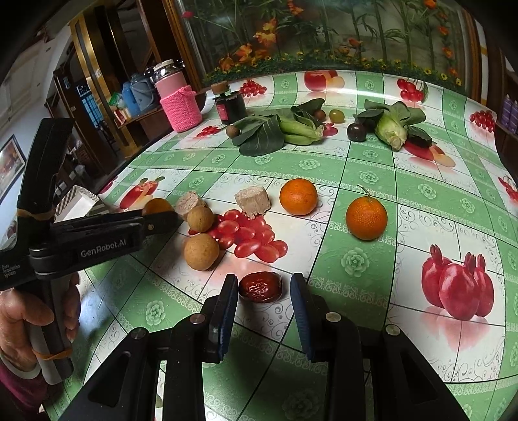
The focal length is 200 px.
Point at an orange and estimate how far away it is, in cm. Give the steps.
Position in the image: (299, 198)
Edges: (279, 197), (317, 197)
Apparent size = 317 - 279 = 38 px
Actual size ≈ 3.1 cm
Distance = focal length × actual size / apparent size = 200 × 3.1 / 38 = 16.3 cm
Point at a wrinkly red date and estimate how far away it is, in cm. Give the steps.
Position in the image: (259, 287)
Edges: (260, 271), (260, 302)
Apparent size = 302 - 271 = 31 px
Actual size ≈ 1.9 cm
Distance = focal length × actual size / apparent size = 200 × 1.9 / 31 = 12.3 cm
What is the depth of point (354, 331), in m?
0.067
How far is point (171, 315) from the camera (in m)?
0.131
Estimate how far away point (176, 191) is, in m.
0.235
